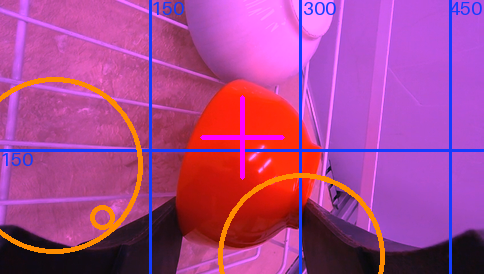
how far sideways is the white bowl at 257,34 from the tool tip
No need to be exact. 1cm to the right, roughly.
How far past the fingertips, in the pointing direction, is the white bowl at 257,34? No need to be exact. Roughly 7cm ahead of the tips.
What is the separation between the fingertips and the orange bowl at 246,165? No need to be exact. The orange bowl at 246,165 is 4cm away.
